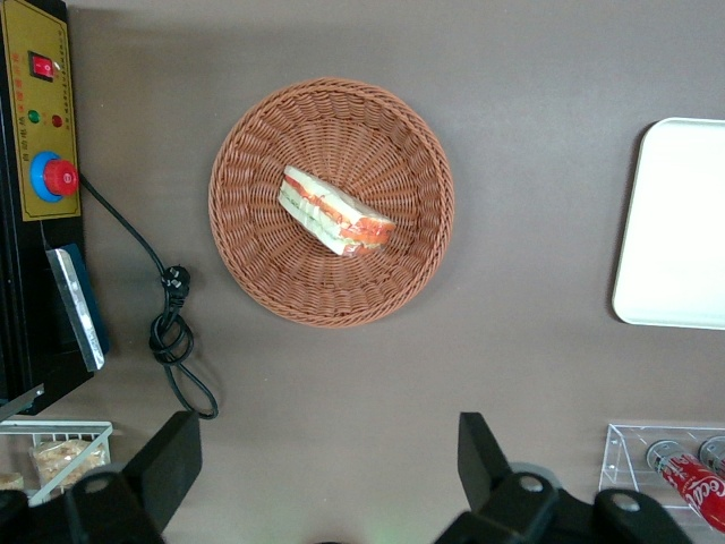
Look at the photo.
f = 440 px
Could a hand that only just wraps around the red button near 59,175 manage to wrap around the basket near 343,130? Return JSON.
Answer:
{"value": "no"}
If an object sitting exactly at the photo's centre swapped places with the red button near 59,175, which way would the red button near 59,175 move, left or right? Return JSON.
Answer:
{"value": "right"}
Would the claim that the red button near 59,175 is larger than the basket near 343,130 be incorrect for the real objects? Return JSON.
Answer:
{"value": "yes"}
